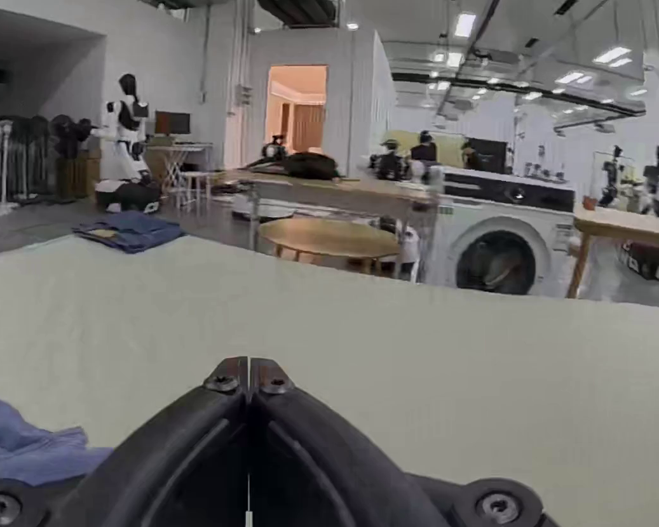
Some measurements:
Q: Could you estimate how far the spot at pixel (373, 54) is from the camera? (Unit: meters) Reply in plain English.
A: The distance from the camera to the spot at pixel (373, 54) is 5.61 m.
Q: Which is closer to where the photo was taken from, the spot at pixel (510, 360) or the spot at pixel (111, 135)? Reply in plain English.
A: When the spot at pixel (510, 360) and the spot at pixel (111, 135) are compared by distance to the camera, the closer is the spot at pixel (510, 360).
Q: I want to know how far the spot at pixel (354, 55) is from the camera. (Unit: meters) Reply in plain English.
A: Measured from the camera, the spot at pixel (354, 55) is 5.67 m away.
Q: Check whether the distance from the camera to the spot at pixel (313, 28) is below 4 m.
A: no
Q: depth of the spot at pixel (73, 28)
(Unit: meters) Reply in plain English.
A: The image puts the spot at pixel (73, 28) at a depth of 3.09 m.
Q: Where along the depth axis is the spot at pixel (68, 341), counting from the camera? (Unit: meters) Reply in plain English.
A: In this image, the depth of the spot at pixel (68, 341) is roughly 0.43 m.
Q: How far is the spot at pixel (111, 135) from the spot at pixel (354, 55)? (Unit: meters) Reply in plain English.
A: As the crow flies, the spot at pixel (111, 135) to the spot at pixel (354, 55) is 4.46 m.
